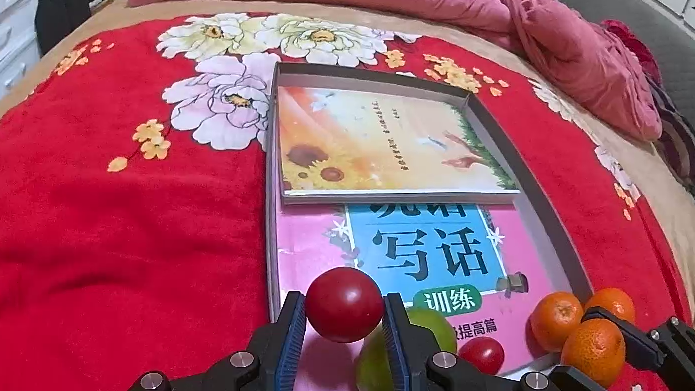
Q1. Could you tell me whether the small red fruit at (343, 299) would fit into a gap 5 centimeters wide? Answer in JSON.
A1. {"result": true}

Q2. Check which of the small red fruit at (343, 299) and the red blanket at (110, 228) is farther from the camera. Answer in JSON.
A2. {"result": "red blanket"}

